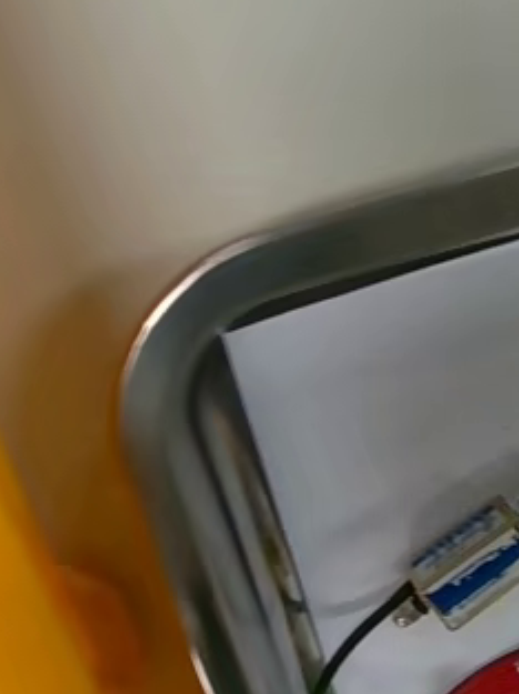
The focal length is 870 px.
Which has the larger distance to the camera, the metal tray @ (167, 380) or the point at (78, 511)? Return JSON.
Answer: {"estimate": "point at (78, 511)"}
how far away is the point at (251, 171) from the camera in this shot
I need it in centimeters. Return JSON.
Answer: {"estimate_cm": 18.3}
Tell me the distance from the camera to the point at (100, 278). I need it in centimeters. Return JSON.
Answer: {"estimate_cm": 18.7}
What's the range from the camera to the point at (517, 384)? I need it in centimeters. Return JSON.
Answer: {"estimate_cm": 20.2}
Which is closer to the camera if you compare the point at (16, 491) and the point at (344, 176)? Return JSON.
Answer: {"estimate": "point at (16, 491)"}
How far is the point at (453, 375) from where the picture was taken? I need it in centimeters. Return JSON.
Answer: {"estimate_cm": 20.0}
